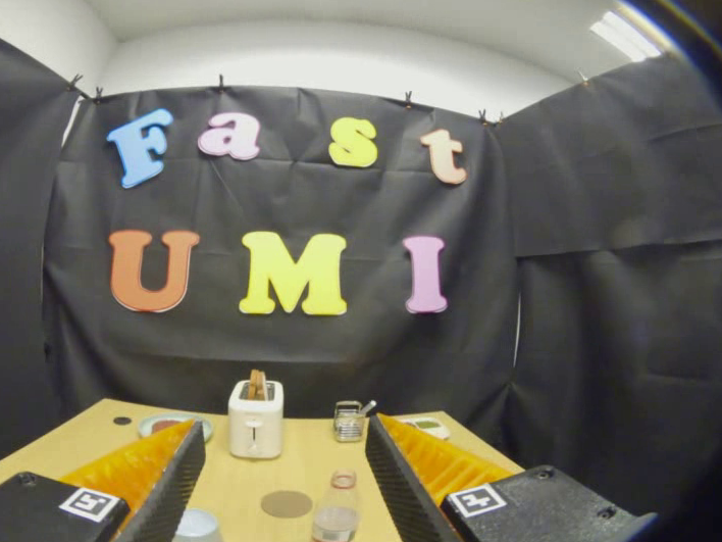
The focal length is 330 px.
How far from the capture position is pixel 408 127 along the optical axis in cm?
129.2

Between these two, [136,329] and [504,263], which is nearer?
[136,329]

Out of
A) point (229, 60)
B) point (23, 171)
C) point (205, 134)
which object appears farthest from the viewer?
point (229, 60)

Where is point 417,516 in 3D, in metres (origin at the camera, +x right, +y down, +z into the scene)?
(0.023, 0.080, 0.071)

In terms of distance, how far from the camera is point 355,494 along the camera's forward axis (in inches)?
12.20

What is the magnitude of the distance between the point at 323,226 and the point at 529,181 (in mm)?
919

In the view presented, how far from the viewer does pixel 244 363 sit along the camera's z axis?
94.9 centimetres

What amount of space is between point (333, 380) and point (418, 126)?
3.938 ft

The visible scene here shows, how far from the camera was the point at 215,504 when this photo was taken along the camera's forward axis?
15.25 inches

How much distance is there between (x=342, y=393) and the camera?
1.031 metres

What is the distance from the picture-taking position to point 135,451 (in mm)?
81

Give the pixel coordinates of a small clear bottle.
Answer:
[334,518]

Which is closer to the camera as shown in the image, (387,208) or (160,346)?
(160,346)

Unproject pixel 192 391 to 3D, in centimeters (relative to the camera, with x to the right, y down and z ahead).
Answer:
(-51.2, 43.5, 88.3)

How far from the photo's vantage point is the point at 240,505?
400 millimetres

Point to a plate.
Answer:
(170, 426)

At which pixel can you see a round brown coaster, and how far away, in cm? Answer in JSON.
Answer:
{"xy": [287, 503], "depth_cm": 42.9}

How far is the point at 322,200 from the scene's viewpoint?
112.0cm

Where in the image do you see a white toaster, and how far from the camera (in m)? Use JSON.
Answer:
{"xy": [256, 416], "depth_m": 0.591}

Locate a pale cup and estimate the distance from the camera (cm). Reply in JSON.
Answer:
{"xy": [198, 536], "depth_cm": 24.2}

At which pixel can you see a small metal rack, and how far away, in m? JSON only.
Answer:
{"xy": [349, 420], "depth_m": 0.749}

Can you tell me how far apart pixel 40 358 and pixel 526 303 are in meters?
1.832

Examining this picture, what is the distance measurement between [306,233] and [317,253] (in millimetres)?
86
